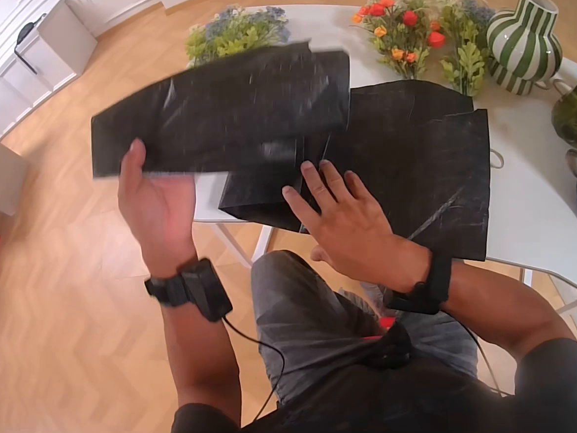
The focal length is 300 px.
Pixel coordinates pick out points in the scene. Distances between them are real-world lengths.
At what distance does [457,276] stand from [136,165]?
1.136 feet

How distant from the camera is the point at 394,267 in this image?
303mm

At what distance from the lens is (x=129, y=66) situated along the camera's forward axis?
6.739 ft

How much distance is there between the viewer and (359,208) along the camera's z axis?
340mm

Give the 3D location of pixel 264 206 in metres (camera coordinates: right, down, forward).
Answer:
(-0.035, -0.015, 0.440)

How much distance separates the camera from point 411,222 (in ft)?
1.228

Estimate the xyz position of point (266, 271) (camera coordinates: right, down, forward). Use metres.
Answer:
(-0.044, 0.112, 0.606)

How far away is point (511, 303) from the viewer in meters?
0.241

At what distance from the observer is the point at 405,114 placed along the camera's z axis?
420 millimetres

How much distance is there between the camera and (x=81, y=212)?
164.3cm

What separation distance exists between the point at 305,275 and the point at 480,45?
0.573 metres

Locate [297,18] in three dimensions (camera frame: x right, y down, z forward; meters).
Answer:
(0.015, -0.467, 0.606)

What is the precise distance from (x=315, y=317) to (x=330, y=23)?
0.630 metres

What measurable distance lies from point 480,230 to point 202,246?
3.347ft

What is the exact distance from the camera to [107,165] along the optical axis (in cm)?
27.4

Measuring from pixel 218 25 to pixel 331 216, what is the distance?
1.784 ft

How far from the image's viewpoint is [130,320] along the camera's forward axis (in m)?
1.285

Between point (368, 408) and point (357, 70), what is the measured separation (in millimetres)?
535
